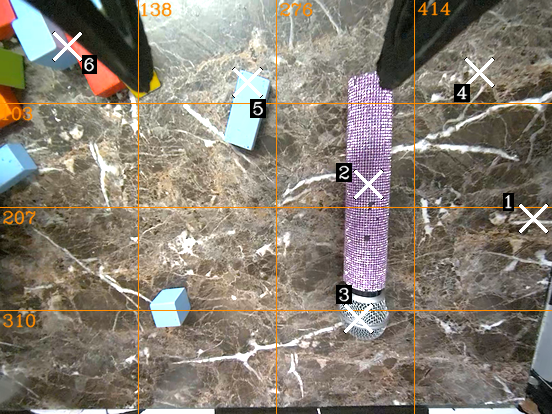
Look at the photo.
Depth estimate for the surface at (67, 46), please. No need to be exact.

21cm.

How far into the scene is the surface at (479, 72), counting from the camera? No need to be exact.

21cm.

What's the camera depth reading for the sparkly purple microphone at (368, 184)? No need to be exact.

20cm.

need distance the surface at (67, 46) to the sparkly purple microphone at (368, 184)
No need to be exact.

29cm.

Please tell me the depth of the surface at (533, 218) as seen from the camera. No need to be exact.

24cm.

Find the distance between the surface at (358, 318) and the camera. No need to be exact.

23cm.

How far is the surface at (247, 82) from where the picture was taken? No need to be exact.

21cm.

